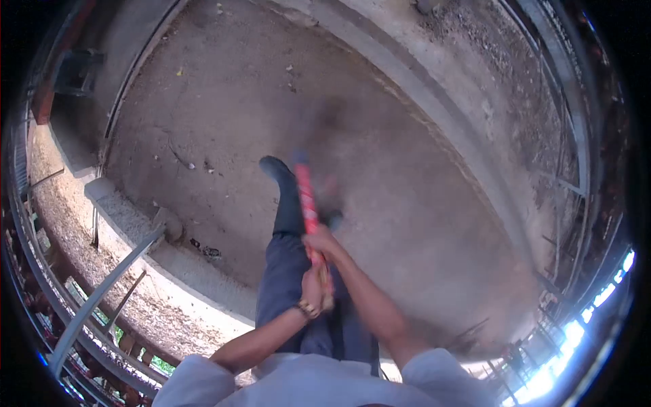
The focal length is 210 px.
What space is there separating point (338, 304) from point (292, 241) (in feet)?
0.942

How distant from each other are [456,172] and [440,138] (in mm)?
241

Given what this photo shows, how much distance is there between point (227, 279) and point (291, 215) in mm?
768

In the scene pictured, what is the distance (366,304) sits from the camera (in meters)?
0.390

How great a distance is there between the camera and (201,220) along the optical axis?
42.06 inches

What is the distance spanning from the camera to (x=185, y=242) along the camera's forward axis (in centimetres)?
108.0

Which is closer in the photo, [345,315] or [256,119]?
[345,315]

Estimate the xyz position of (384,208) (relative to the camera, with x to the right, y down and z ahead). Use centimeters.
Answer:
(35.8, 6.2, 112.0)

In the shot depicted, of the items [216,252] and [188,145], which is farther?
[216,252]

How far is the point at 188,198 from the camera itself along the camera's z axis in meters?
1.005

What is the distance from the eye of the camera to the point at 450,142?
993 millimetres

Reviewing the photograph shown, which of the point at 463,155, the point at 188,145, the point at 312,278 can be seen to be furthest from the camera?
the point at 463,155

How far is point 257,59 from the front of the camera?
2.691 ft

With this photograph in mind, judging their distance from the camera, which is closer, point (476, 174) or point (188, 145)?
point (188, 145)

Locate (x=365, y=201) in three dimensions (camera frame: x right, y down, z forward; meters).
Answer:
(0.248, 0.023, 1.108)

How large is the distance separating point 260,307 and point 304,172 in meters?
0.444

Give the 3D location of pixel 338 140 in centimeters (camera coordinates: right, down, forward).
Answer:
(9.6, -28.6, 101.8)

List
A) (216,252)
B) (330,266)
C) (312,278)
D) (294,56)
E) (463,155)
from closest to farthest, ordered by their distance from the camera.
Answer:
(312,278)
(330,266)
(294,56)
(463,155)
(216,252)

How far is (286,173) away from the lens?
897 mm

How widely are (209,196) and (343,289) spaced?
0.894m

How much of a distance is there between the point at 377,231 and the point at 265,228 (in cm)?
62.9

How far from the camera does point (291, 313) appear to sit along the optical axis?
370 mm

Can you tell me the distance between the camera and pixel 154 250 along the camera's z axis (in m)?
0.870
